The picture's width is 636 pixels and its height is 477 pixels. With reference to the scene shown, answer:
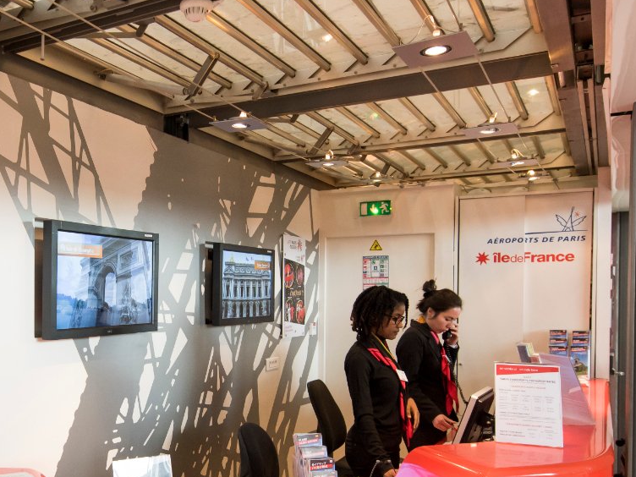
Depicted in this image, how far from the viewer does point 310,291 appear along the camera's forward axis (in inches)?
305

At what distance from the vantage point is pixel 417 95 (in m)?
4.64

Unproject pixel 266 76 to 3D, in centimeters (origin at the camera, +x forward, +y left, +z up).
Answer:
(442, 36, 97)

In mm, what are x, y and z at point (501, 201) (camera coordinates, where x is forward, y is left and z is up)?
(8148, -1838, 332)

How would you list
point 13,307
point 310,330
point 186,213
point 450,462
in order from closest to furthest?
point 450,462
point 13,307
point 186,213
point 310,330

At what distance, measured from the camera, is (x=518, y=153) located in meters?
7.05

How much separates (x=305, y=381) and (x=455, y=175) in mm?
2621

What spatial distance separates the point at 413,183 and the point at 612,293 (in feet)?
7.29

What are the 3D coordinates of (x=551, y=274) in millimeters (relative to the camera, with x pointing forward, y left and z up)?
(7994, -2310, -437)

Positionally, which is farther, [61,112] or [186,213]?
[186,213]

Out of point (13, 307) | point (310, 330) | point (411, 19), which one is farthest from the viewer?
point (310, 330)

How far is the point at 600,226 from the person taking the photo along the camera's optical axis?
7.93m

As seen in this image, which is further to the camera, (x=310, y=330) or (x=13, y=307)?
(x=310, y=330)

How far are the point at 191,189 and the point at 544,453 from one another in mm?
3121

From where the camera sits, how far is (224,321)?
17.6 ft

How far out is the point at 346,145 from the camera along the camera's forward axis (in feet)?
20.4

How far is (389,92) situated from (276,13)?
1165 millimetres

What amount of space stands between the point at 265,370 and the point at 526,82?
310cm

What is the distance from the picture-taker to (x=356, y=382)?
3.69m

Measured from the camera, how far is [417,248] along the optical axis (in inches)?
322

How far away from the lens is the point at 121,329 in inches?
157

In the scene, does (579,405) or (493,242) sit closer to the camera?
(579,405)

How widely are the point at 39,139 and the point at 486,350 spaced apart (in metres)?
5.84
